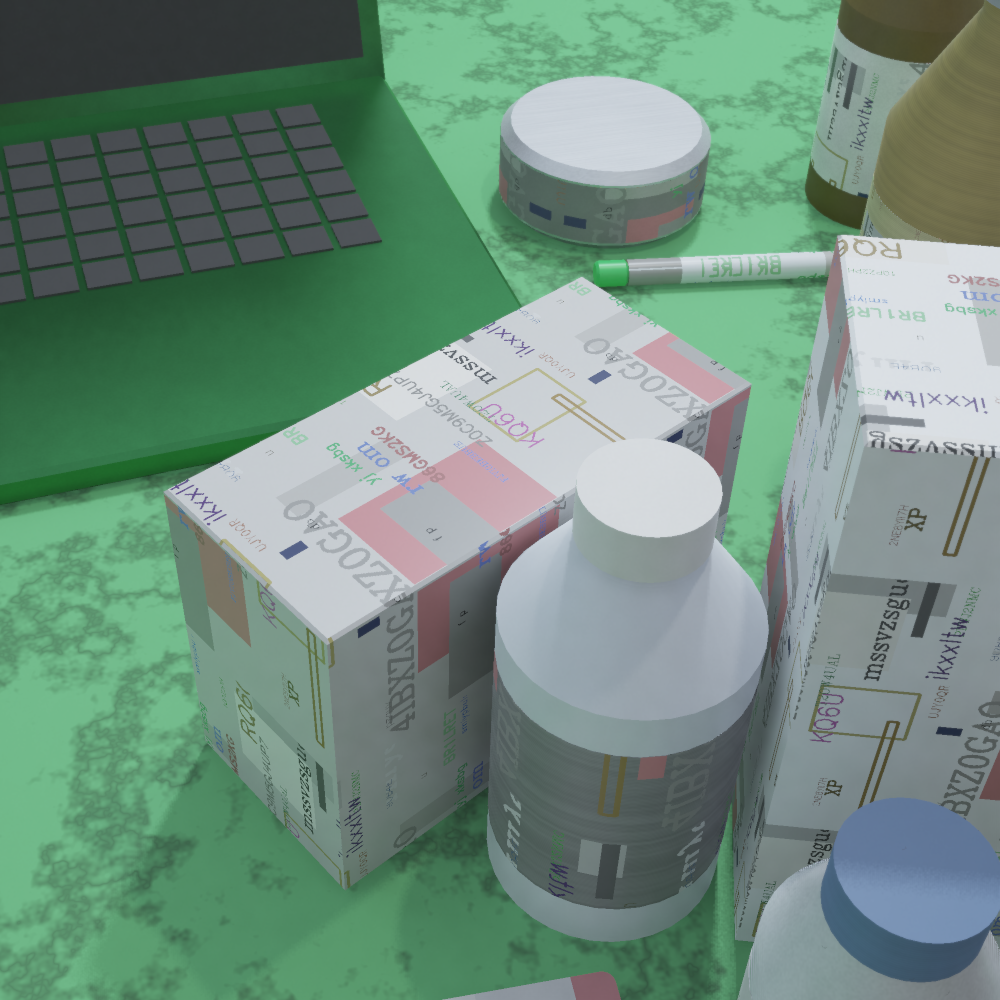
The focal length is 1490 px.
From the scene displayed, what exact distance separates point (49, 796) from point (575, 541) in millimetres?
174

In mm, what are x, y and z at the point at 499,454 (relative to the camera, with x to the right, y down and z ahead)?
(0, -11, 357)

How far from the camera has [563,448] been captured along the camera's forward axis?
35.9cm

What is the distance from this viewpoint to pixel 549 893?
36.1 cm

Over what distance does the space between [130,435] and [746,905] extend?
249 mm

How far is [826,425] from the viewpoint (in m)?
0.300

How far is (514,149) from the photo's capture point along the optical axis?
58.5 cm

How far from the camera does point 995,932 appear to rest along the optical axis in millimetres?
355

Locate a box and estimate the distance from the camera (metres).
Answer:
(412,559), 0.330 metres

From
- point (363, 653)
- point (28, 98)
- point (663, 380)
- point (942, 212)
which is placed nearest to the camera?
point (363, 653)

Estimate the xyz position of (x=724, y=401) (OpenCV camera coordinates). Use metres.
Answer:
(0.057, -0.025, 0.376)

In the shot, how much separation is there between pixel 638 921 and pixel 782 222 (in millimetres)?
340

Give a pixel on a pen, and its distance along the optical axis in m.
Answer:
[712, 269], 0.571 m

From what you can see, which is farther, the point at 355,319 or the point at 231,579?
the point at 355,319

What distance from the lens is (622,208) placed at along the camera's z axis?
0.576 meters

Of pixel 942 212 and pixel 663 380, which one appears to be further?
pixel 942 212

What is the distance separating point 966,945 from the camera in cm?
25.6

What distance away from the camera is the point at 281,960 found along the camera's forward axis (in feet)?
1.187

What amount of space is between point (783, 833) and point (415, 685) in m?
0.090
